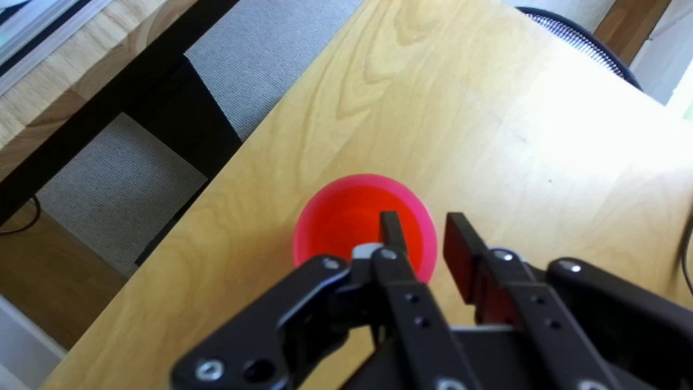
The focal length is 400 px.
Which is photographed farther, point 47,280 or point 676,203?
point 47,280

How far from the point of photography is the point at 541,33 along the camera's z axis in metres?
0.352

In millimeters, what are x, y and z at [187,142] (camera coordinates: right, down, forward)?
(-249, -84, 613)

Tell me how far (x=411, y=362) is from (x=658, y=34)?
1491 millimetres

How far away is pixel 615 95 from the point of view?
0.345 m

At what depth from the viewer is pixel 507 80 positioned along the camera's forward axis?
34.3cm

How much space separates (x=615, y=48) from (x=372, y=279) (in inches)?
56.97

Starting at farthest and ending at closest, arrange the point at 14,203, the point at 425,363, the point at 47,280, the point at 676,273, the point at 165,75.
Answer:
the point at 47,280 → the point at 165,75 → the point at 14,203 → the point at 676,273 → the point at 425,363

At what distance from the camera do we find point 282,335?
0.303 feet

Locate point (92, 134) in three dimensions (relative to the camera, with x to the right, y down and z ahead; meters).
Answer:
(-0.276, -0.068, 0.429)

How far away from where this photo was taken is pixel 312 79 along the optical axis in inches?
13.21

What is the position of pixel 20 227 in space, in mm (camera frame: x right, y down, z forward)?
(-877, 83, 1061)

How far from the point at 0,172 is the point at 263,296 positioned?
1.282ft

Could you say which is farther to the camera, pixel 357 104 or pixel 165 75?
pixel 165 75

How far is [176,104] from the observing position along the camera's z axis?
0.522 metres

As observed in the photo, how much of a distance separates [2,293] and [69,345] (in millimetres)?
223

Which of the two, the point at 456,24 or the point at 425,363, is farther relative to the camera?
the point at 456,24

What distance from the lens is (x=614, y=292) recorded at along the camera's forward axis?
0.106 m

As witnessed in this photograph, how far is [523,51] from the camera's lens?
0.348m

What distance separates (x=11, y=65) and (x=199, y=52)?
889mm

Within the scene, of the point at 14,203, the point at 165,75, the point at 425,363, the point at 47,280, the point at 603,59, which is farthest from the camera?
the point at 47,280

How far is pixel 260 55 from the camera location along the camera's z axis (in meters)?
1.163

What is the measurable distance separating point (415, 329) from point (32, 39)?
16.20 inches
